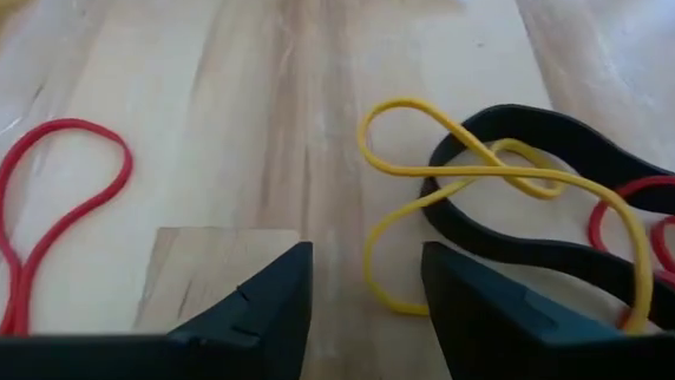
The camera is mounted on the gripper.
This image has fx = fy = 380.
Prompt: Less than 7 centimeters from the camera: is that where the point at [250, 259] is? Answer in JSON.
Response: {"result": false}

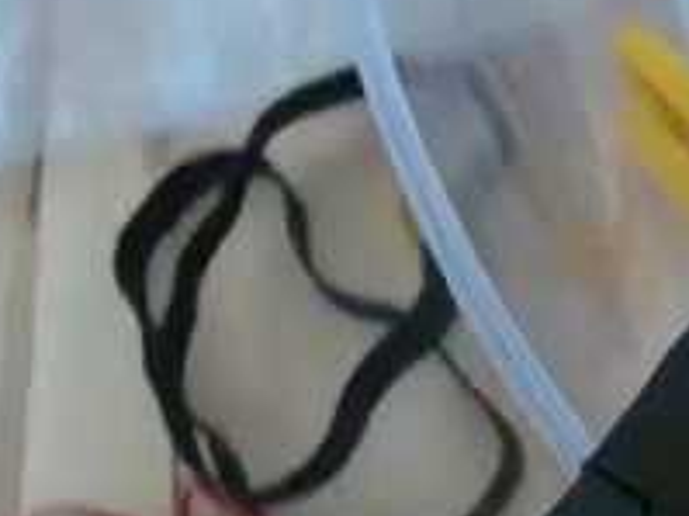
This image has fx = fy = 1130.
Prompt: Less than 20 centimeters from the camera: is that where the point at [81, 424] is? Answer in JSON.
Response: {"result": false}

